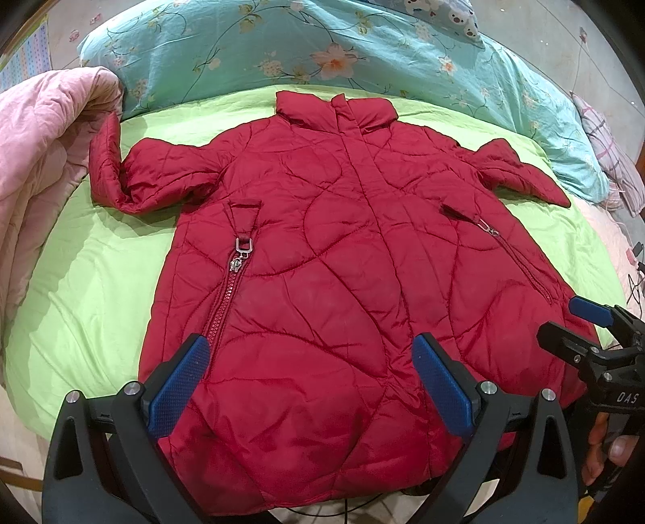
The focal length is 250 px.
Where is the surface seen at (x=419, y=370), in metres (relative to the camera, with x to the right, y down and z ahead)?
(0.050, 0.049, 0.098)

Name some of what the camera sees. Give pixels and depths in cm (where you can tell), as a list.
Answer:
- bunched pink quilt [44,161]
- lime green sheet [93,282]
- plaid pillow [608,141]
- turquoise floral duvet [322,48]
- red quilted puffer jacket [322,258]: 24.6 cm

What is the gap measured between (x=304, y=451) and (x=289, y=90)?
647 millimetres

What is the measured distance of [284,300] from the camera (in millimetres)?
216

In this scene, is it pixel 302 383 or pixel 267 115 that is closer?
pixel 302 383

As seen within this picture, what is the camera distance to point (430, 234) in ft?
0.87

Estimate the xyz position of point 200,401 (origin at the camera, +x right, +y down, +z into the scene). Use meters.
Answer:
(-0.084, 0.105, 0.155)

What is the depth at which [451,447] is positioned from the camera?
0.455 ft

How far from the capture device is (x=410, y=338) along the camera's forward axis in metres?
0.20

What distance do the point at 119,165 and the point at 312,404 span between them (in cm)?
43.7

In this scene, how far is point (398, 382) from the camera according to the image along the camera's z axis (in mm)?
184

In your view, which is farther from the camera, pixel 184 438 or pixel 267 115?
pixel 267 115

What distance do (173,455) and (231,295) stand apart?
6.01 inches

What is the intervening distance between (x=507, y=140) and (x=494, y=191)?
0.41 m

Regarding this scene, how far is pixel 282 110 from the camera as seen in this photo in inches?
16.77

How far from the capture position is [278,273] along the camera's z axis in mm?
233

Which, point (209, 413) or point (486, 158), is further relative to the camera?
point (486, 158)

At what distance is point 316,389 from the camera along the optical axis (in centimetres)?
17.1
